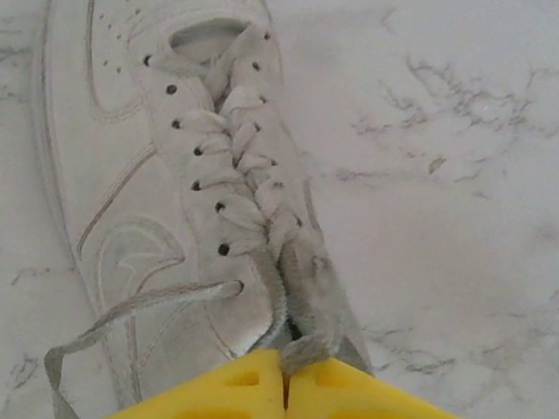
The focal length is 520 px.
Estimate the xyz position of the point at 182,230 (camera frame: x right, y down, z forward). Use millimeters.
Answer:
(-29, 6, 156)

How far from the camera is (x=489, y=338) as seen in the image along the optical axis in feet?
0.919

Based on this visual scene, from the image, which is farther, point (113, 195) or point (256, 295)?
point (113, 195)

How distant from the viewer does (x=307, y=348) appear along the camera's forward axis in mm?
89

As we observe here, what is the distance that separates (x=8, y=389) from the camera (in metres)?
0.199

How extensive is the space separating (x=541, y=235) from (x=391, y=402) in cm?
27.4

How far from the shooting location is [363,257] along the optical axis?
0.263 metres

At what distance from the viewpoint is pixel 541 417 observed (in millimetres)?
283

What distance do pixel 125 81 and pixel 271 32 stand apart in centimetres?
5.5

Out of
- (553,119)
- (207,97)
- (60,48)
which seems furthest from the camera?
(553,119)

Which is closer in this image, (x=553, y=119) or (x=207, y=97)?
(x=207, y=97)

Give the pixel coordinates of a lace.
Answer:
[311,352]

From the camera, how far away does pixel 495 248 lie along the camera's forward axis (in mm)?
294

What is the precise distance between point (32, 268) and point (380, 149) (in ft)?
0.585

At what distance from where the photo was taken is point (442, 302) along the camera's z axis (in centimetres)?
27.5

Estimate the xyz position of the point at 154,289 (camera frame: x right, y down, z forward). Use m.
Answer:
(-0.037, 0.024, 0.155)

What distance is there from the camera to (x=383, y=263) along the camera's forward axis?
0.875 ft

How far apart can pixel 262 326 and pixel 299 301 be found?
0.46 inches
